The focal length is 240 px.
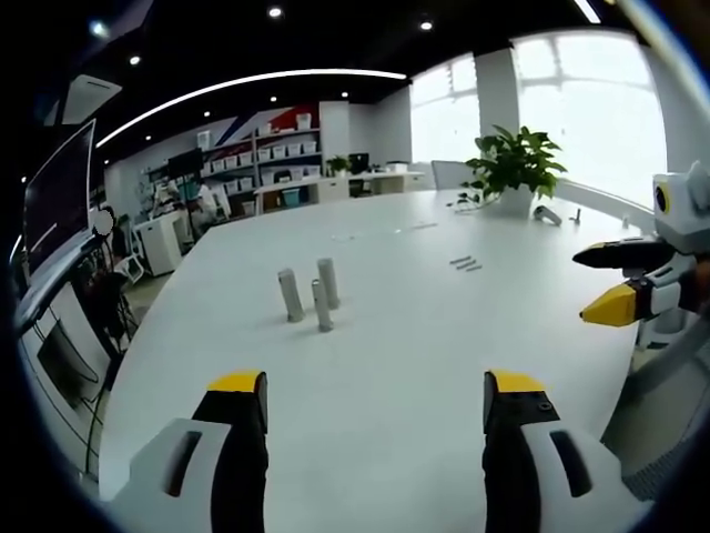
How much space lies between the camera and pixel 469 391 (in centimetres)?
17.7

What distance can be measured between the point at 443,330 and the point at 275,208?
16.212 feet

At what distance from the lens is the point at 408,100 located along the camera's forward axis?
373.6cm

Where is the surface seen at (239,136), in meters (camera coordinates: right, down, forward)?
(-3.002, -3.126, 4.139)

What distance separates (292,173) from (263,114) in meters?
1.772

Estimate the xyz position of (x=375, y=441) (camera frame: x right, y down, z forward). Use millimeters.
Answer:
(4, 127, 144)

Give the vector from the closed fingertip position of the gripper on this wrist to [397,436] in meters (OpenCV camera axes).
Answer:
(0.018, 0.067, 0.031)

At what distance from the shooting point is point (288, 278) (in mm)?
264

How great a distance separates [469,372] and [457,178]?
4.924ft

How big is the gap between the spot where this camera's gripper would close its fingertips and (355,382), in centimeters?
9.5

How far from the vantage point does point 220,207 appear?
11.598ft

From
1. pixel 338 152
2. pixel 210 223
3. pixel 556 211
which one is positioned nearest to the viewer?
pixel 556 211

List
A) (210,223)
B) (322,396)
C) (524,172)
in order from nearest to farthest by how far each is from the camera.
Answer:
(322,396), (524,172), (210,223)

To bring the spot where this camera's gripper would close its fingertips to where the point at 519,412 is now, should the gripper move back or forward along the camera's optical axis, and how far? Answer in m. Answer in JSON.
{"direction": "back", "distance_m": 0.052}

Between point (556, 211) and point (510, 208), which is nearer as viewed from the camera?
point (510, 208)

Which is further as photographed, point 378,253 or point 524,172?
point 524,172

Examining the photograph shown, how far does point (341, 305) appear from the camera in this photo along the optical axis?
1.022ft

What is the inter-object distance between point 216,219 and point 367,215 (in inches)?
150.45

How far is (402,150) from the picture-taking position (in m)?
4.396

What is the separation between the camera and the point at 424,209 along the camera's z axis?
837 mm

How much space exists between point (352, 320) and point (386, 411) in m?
0.132

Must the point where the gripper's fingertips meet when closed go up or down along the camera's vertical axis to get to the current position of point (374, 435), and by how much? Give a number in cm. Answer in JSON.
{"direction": "down", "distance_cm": 6.7}

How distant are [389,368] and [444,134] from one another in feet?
12.988

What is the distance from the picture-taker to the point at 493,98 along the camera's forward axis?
6.661 ft

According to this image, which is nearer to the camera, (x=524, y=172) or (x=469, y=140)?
(x=524, y=172)

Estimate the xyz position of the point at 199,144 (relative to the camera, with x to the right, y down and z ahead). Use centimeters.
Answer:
(-370.6, -276.3, 355.1)

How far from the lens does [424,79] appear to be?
10.348ft
